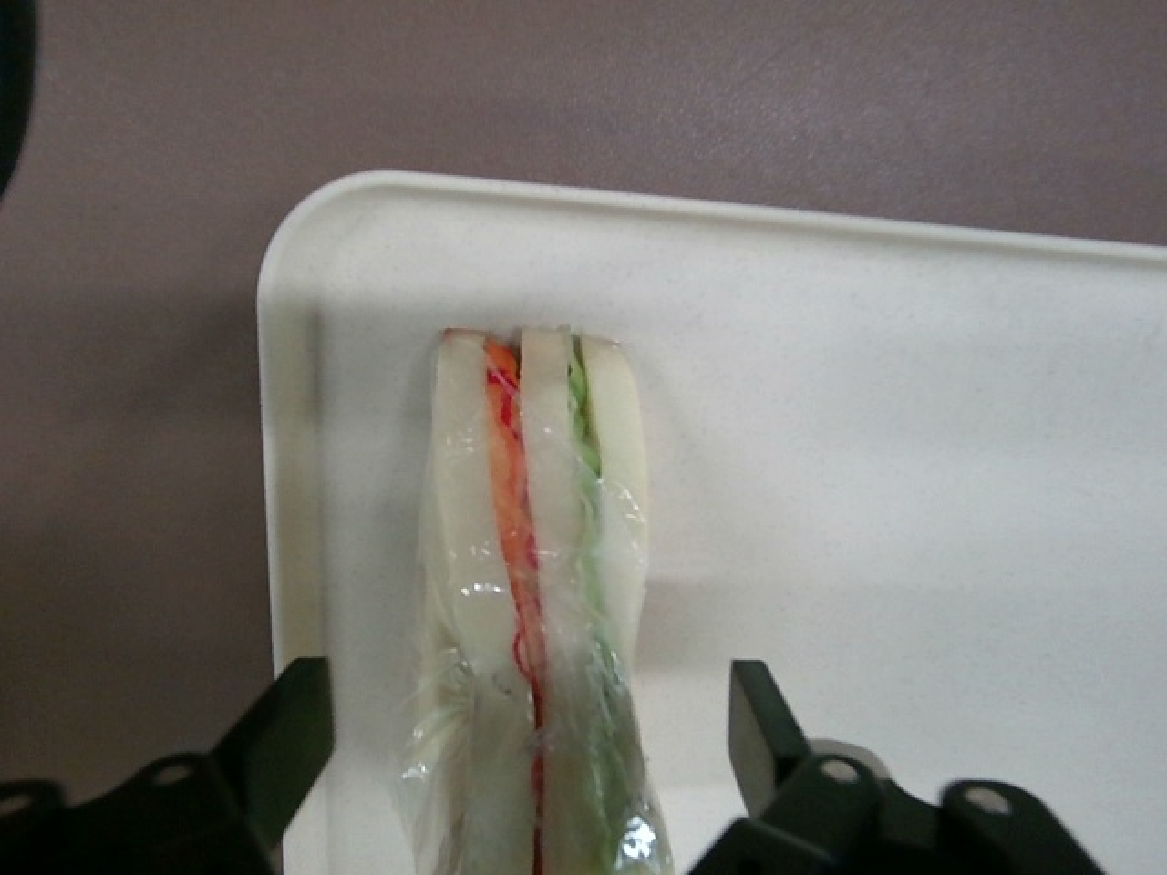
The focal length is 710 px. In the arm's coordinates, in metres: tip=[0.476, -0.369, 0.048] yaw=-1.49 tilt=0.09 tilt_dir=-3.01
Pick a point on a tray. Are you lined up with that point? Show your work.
Tray: at (905, 420)
Going straight down, the gripper lands at: (535, 673)
Gap right in the image ~ 0.100 m
Gap up in the image ~ 0.048 m
Image right, in the arm's axes = (cos(yaw), sin(yaw)) = (cos(-1.49), sin(-1.49)) = (0.081, -0.997)
Image up, in the arm's axes = (-sin(yaw), cos(yaw)) = (0.997, 0.081)
Move = gap right * image right + gap up * image up = 0.100 * (0.081, -0.997) + 0.048 * (0.997, 0.081) = (0.056, -0.096) m
New position = tip + move = (0.476, -0.369) + (0.056, -0.096) = (0.532, -0.465) m
Distance to move = sqrt(0.056**2 + (-0.096)**2) = 0.111 m
Lined up (within 0.02 m)? 0.111 >= 0.02, so no
